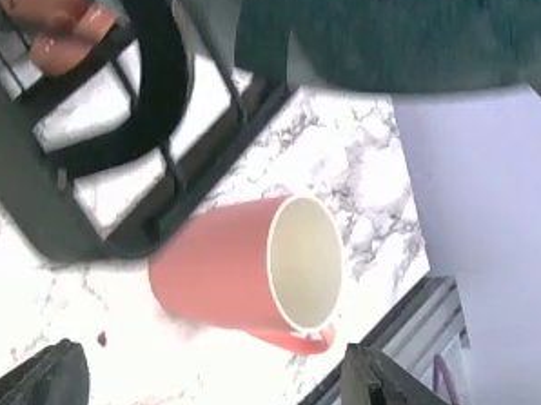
how far away is the spot at (x=405, y=247) from the camera in this shot
A) 758 millimeters
B) 1133 millimeters
C) 2535 millimeters
D) 1695 millimeters
A)
Find the distance between the spot at (x=184, y=325) and the camera.
A) 475 millimeters
B) 670 millimeters
C) 238 millimeters
D) 336 millimeters
A)
Please compute the straight-line distance between the spot at (x=311, y=258) and the spot at (x=15, y=378).
A) 528 millimeters
B) 1236 millimeters
C) 808 millimeters
D) 345 millimeters
D)
